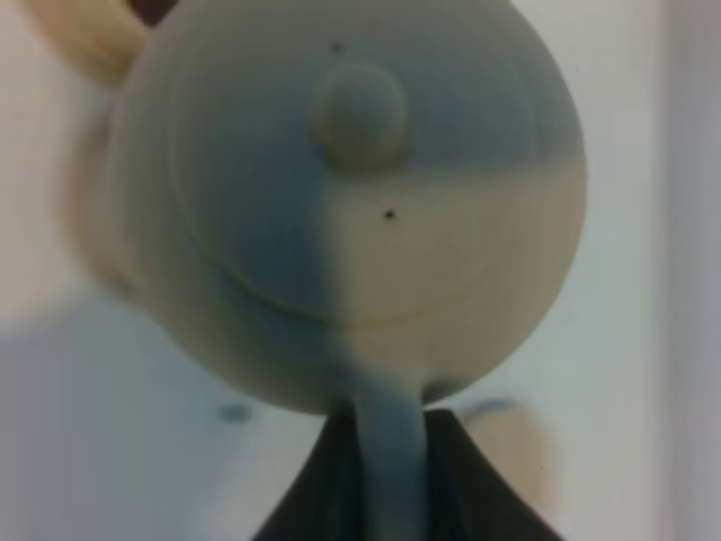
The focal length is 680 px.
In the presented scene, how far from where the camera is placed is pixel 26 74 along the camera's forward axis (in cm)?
21.8

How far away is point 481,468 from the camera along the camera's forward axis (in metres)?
0.10

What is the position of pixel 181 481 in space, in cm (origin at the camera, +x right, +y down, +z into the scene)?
(-7.7, 8.9, 29.4)

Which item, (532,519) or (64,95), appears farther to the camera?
(64,95)

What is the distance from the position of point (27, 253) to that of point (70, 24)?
0.08 metres

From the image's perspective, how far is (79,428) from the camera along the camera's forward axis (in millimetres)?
259

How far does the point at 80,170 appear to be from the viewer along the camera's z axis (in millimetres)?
234

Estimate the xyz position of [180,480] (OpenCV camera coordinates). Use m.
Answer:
(-0.077, 0.089, 0.293)

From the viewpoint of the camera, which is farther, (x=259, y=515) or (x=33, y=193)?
(x=259, y=515)

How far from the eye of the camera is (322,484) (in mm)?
92

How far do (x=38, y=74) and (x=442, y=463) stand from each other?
0.623 feet

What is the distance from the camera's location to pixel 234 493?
0.31 metres

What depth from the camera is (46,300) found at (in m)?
0.24

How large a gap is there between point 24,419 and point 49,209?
0.08 meters

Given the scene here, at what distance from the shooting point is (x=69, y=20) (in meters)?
0.22

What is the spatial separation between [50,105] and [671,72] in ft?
1.18

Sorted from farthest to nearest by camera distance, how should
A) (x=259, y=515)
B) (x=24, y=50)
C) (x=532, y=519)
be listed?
1. (x=259, y=515)
2. (x=24, y=50)
3. (x=532, y=519)

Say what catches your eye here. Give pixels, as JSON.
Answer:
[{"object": "brown teapot", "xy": [349, 204]}]
